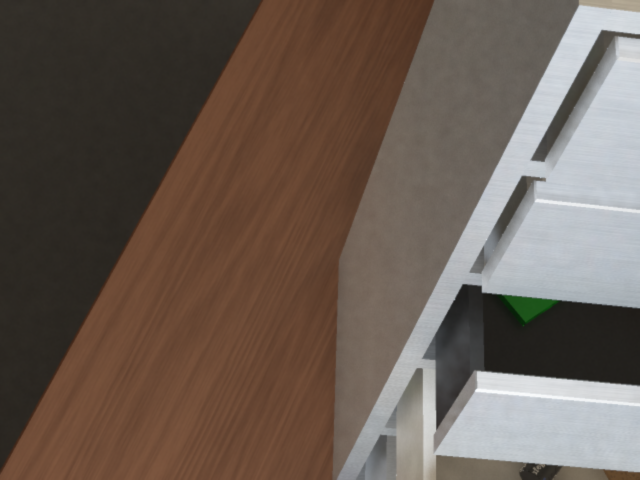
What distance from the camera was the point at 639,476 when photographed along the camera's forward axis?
3.283 feet

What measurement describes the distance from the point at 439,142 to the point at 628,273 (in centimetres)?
13.9

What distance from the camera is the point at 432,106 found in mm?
867

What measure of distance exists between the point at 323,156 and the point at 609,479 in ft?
1.275

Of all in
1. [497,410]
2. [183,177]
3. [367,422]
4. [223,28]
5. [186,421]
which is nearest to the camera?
[497,410]

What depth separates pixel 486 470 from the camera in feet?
3.247

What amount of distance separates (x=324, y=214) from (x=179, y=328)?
0.160m

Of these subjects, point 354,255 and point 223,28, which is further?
point 223,28

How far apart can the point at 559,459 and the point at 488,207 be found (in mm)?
207

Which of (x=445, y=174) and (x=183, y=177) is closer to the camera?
(x=445, y=174)

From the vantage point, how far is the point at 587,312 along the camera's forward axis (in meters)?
0.923

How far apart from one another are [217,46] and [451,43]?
143.2 cm

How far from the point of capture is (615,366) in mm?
908

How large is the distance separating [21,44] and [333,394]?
1200mm

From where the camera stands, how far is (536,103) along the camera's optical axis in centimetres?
64.6

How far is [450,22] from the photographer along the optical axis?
2.754 ft

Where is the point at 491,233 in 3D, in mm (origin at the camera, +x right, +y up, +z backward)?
(91, 3, -786)

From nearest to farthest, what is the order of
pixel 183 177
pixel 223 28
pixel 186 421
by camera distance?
1. pixel 186 421
2. pixel 183 177
3. pixel 223 28

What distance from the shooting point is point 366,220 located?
107.5cm

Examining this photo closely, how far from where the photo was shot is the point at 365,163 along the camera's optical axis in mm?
1247

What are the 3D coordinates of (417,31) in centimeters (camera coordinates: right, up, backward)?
(8.7, 18.6, -132.1)

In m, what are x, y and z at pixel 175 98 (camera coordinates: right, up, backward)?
(-0.213, 0.209, -2.177)
